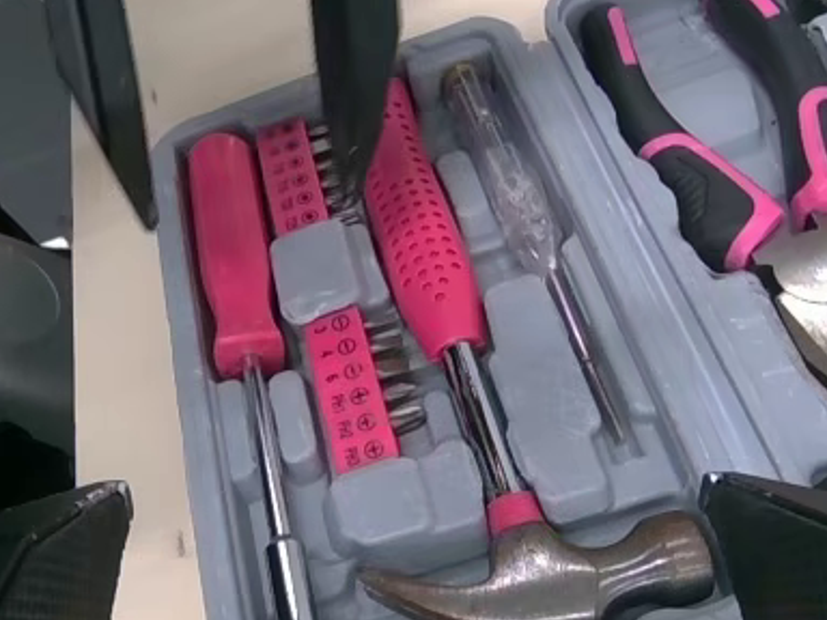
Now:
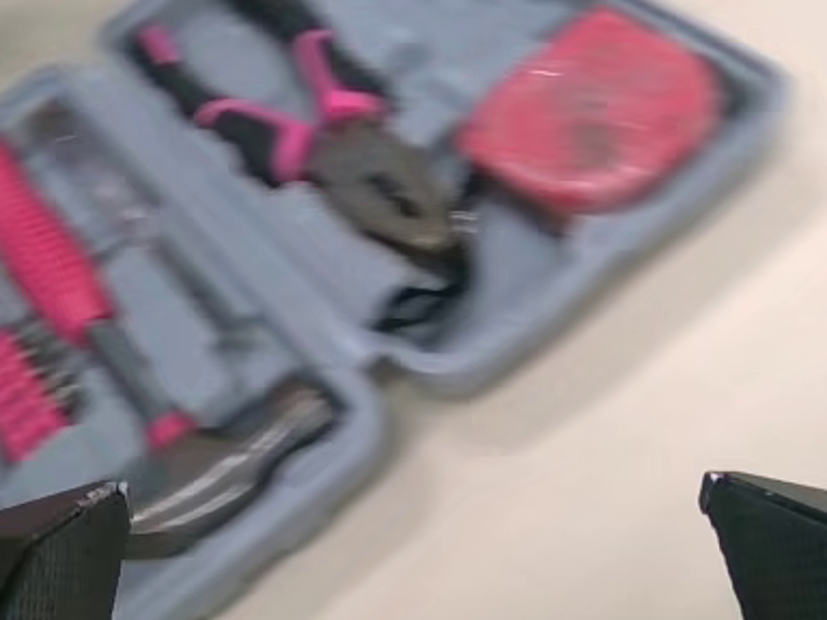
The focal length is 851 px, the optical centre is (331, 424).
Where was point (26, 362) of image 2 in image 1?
[373, 361]
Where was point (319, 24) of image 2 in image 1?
[824, 81]
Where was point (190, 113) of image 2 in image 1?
[633, 135]
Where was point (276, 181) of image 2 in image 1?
[719, 263]
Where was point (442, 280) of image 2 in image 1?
out of view
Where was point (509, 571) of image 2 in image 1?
out of view
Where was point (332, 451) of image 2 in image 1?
out of view
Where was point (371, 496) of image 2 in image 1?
out of view
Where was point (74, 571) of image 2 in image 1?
on the gripper
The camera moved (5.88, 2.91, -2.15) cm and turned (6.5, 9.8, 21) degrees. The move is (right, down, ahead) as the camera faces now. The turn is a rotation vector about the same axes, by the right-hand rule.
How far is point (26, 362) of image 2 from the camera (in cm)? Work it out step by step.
Same point in image 1: (373, 361)
Lens distortion: small
Without the rotation = (373, 361) rotated by (-6.5, -9.8, -21) degrees = (222, 471)
Shift in x = 222 - 26 = 196 px
Pixels from centre = 222 - 331 = -109 px
Depth = (focal length * move right - pixels from centre * move ahead) / shift = (851 * 5.88 - (-109) * (-2.15)) / 196 = (5003.88 - 234.35) / 196 = 4769.53 / 196 = 24.3 cm
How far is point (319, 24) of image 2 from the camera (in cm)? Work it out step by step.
Same point in image 1: (824, 81)
Lens distortion: small
Without the rotation = (824, 81) rotated by (-6.5, -9.8, -21) degrees = (513, 94)
Shift in x = 513 - 319 = 194 px
Pixels from centre = 513 - 331 = 182 px
Depth = (focal length * move right - pixels from centre * move ahead) / shift = (851 * 5.88 - 182 * (-2.15)) / 194 = (5003.88 - (-391.3)) / 194 = 5395.18 / 194 = 27.8 cm
